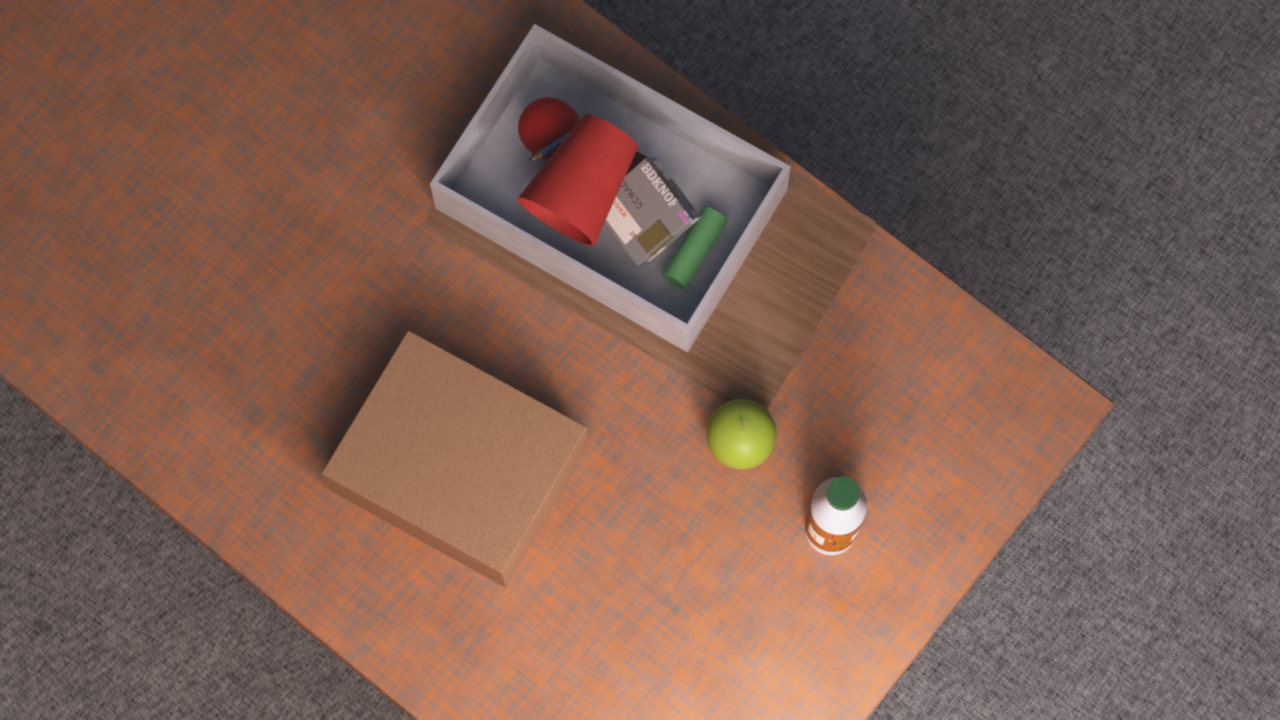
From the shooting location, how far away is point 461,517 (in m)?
2.529

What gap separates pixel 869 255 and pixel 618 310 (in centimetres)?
26.3

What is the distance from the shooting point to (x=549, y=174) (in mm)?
2567

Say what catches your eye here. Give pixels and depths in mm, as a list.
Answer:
- box (456, 458): 2545 mm

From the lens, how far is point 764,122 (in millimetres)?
3365

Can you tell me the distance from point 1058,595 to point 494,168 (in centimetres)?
95.7

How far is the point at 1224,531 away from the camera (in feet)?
10.569

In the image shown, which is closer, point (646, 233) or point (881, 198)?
point (646, 233)

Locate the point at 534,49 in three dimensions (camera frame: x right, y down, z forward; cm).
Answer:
(-10.8, -31.9, 269.9)

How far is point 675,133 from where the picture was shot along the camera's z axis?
271.0 cm

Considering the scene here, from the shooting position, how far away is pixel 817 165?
10.988 ft

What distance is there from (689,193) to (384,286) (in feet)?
1.069

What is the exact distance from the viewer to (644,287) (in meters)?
2.668

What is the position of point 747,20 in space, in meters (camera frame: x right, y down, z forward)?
(0.139, -0.439, 3.402)

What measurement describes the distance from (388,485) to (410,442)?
4.7cm

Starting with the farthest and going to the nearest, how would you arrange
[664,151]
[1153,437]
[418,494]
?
[1153,437] → [664,151] → [418,494]

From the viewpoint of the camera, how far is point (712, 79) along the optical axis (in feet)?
11.091

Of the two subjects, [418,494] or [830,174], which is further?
[830,174]
